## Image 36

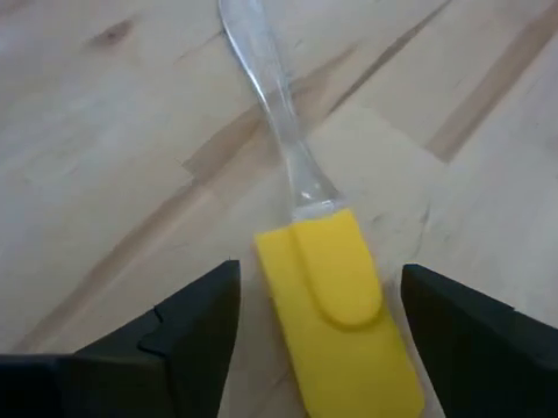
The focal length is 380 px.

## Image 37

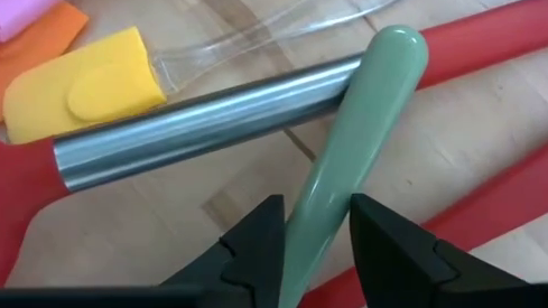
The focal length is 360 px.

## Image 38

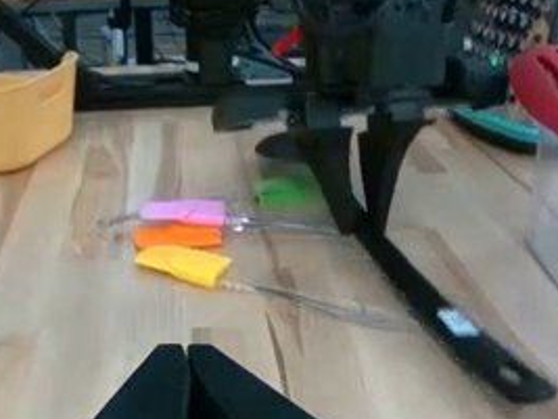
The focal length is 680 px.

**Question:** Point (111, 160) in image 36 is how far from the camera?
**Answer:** 0.141 m.

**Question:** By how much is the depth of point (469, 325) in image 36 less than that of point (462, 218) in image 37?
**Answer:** 0.053 m.

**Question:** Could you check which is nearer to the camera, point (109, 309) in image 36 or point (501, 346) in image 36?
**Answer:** Point (501, 346) in image 36.

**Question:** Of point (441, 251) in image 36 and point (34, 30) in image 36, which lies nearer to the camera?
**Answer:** Point (441, 251) in image 36.

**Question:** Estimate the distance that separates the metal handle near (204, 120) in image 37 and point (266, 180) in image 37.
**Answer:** 0.037 m.

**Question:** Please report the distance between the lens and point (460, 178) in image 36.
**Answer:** 0.148 m.

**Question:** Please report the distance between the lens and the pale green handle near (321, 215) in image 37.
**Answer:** 0.109 m.

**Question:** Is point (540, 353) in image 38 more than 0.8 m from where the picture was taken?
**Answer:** No.

